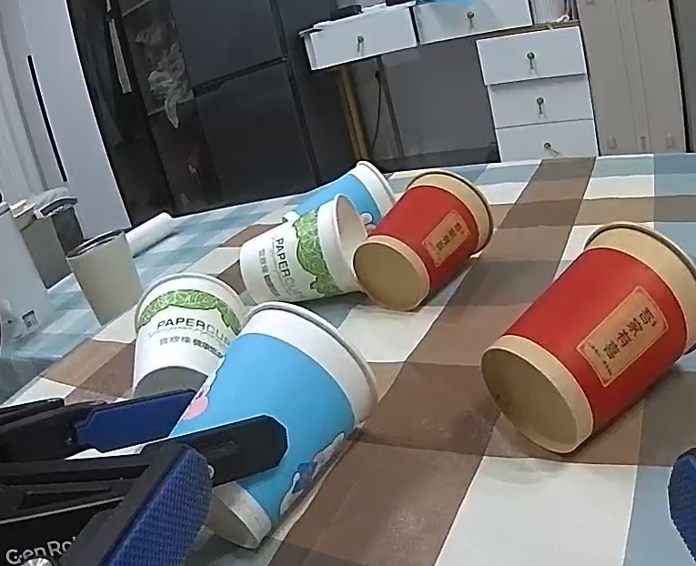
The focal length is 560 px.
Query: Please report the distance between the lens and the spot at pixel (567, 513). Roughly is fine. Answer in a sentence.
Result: In camera coordinates, the spot at pixel (567, 513) has a depth of 18 cm.
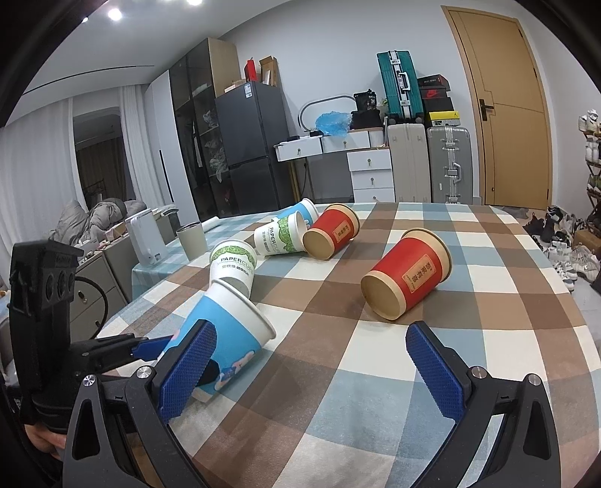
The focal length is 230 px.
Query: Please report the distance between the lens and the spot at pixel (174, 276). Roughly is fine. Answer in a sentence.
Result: In camera coordinates, the spot at pixel (174, 276) has a depth of 43 cm.
